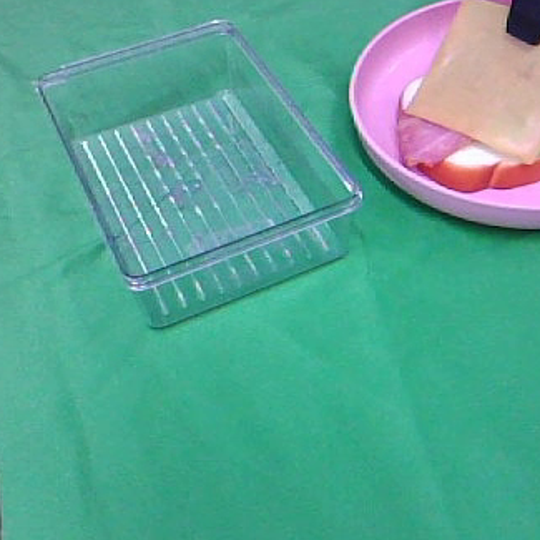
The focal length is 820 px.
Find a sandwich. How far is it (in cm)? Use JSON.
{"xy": [504, 113], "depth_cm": 49.4}
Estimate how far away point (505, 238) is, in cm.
47.3
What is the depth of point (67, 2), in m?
0.651
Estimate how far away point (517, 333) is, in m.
0.430
